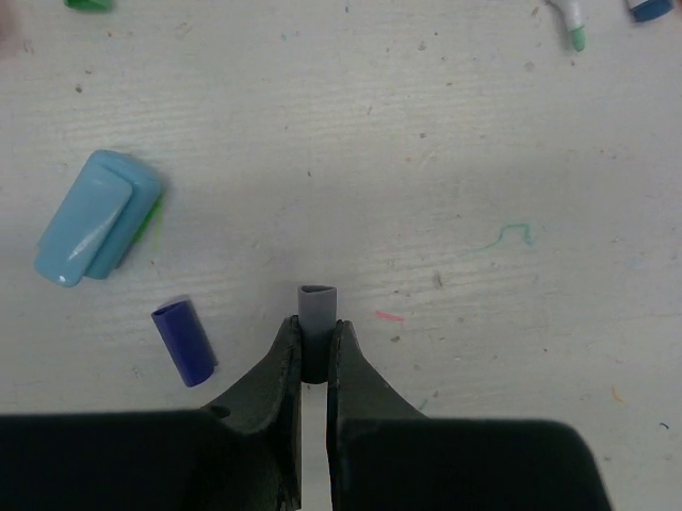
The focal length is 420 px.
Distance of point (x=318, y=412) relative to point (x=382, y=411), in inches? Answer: 4.1
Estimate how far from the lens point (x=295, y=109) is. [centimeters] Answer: 14.6
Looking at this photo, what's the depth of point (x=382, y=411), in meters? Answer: 0.074
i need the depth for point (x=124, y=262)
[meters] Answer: 0.149
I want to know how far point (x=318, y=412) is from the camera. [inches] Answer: 6.7
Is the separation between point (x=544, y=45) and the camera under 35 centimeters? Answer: yes
